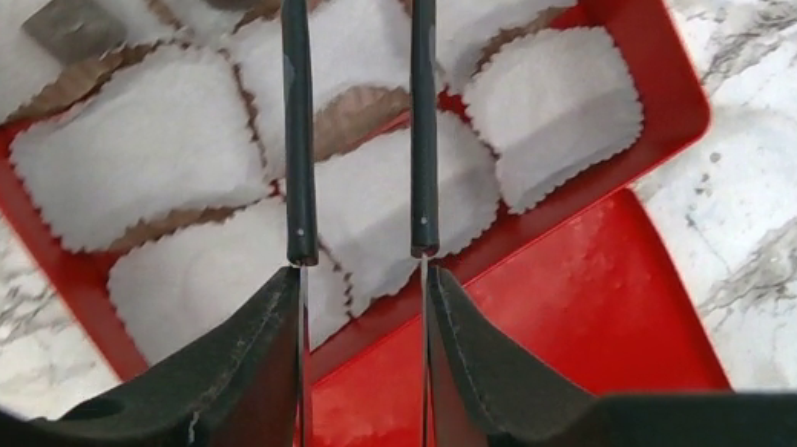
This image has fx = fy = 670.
**Question:** From the point of view of a person staring straight into this camera, is the brown square toward their left or right?
**Answer:** right

**Question:** Sliding the red box near x=653, y=52 straight sideways out of the frame, which way is the longer trip, right or left?
**Answer:** left

**Question:** To turn away from the brown square, should the wrist camera pan right or left?
**Answer:** right

